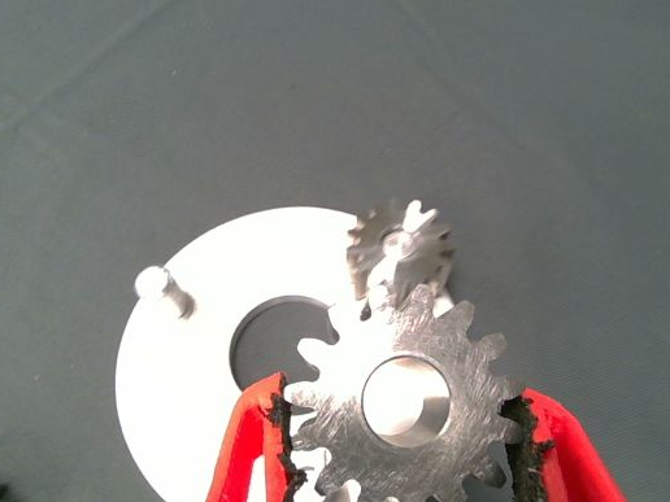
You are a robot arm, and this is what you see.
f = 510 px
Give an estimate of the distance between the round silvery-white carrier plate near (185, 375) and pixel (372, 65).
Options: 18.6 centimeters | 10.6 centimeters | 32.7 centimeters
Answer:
18.6 centimeters
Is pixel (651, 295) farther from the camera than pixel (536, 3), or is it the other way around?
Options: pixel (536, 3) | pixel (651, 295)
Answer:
pixel (536, 3)
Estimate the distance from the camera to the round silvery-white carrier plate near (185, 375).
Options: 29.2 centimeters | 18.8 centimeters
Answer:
18.8 centimeters
